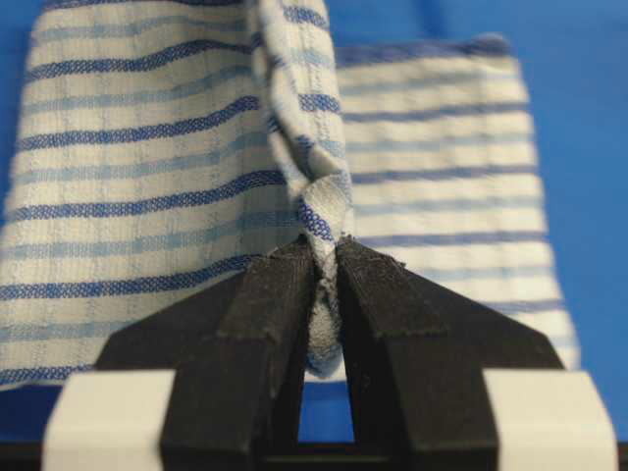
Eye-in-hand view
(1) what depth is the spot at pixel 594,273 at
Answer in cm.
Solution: approx. 23.8 cm
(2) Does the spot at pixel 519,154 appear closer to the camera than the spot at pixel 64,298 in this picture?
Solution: no
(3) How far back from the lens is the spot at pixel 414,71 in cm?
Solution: approx. 26.4 cm
